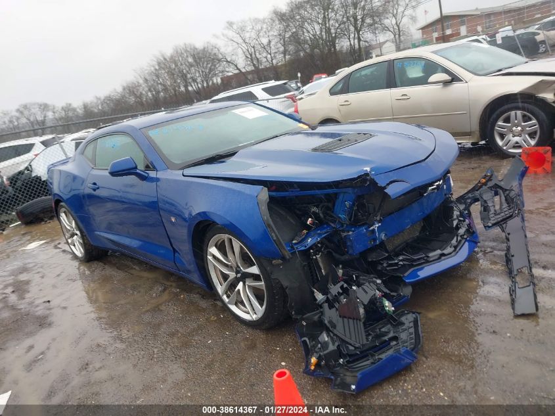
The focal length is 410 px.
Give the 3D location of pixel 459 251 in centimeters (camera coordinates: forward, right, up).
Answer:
(261, 117, -28)

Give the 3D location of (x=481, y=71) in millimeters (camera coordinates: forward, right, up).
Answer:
(5562, 2790, 1866)

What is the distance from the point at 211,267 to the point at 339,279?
100 cm

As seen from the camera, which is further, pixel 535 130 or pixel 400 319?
pixel 535 130

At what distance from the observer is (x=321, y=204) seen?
2473 mm

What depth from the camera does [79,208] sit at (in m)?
4.45

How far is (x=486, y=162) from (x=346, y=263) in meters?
4.06

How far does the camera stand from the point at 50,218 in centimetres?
834

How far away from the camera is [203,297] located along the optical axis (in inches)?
138

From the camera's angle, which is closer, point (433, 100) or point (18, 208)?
point (433, 100)

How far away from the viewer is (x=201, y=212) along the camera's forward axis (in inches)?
106

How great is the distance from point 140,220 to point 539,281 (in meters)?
2.98

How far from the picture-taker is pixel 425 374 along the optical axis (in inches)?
82.1

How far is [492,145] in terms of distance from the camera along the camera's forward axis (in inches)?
215

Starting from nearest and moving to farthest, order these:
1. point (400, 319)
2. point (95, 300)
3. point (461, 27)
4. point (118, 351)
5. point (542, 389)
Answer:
1. point (542, 389)
2. point (400, 319)
3. point (118, 351)
4. point (95, 300)
5. point (461, 27)

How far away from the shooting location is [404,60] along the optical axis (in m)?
6.12

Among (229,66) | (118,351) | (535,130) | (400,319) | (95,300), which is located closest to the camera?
(400,319)

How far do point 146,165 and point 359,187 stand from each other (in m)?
1.79

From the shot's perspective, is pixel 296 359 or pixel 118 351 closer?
pixel 296 359

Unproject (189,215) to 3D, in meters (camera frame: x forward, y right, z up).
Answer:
(2.81, -0.61, -0.05)

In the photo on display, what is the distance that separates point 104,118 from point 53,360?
9715 millimetres

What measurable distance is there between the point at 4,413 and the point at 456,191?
4.63m

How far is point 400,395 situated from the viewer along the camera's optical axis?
199 centimetres
